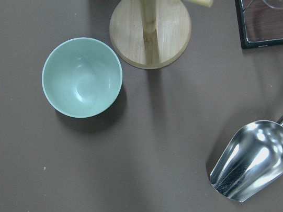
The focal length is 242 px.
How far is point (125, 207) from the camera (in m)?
0.434
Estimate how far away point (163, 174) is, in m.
0.433
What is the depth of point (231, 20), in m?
0.443
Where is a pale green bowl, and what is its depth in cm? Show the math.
Location: (82, 77)
Edge pixels: (42, 77), (122, 77)
Apparent size = 122 - 42 = 80 px
True size ≈ 13.3 cm
Depth = focal length × true size / apparent size = 242 × 13.3 / 80 = 40.2 cm
